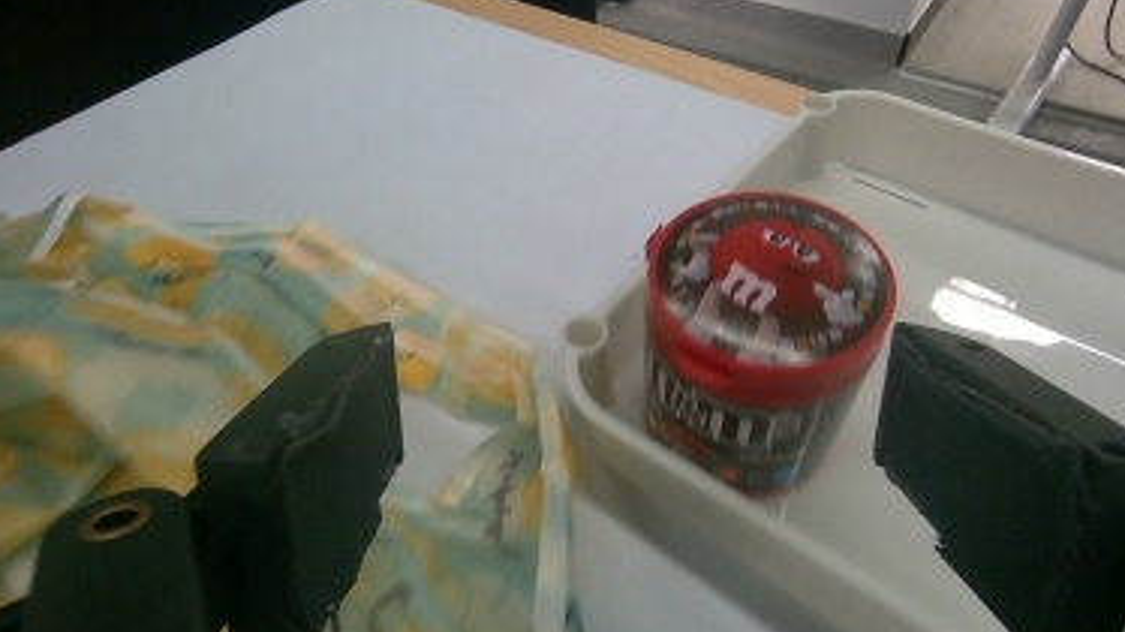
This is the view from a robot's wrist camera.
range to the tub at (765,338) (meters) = 0.158
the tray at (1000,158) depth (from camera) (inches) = 10.6
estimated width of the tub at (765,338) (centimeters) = 5.9
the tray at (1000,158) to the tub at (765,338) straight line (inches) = 7.3
